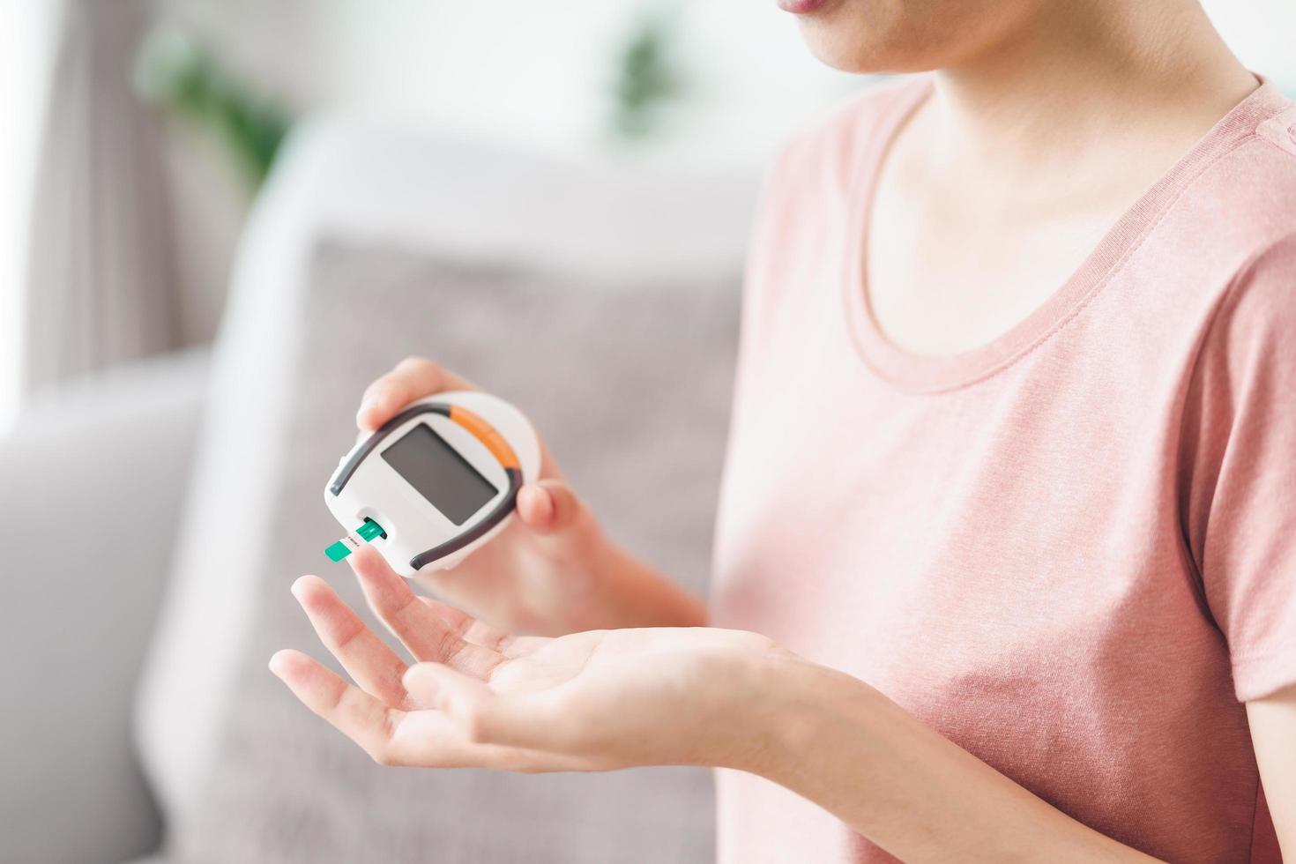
gripper opening for the blood glucose meter near 433,480:
5.0 cm
the blood glucose meter near 433,480 long side:
7.8 cm
